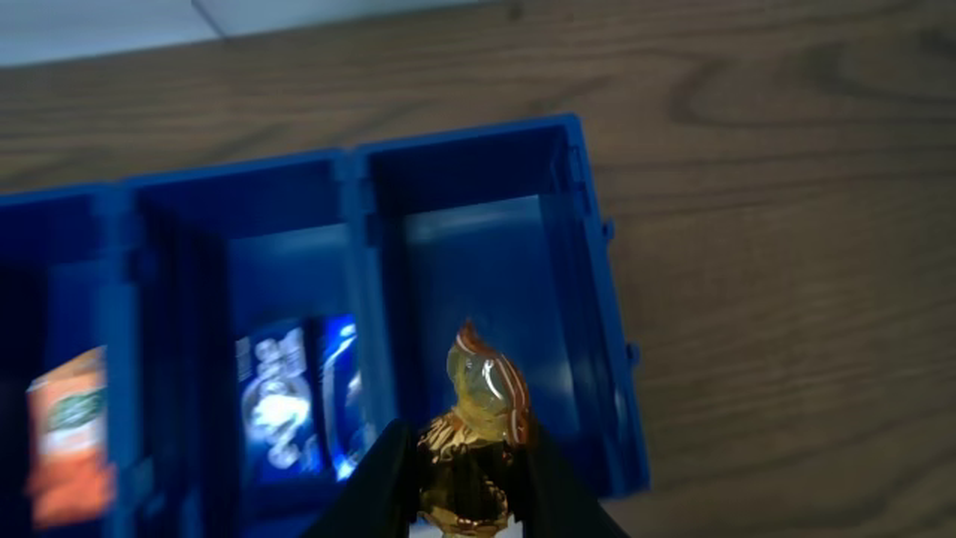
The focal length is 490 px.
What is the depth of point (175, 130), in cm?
29.7
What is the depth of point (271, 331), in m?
0.26
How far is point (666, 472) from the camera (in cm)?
26.4
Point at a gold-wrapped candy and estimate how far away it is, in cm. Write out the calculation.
Location: (469, 441)
Edge pixels: (432, 422), (522, 446)
Span in pixels = √((522 - 432)² + (446 - 422)²) = 93 px
True span ≈ 1.6 cm
Distance = focal length · true span / span in pixels = 490 · 1.6 / 93 = 8.4 cm
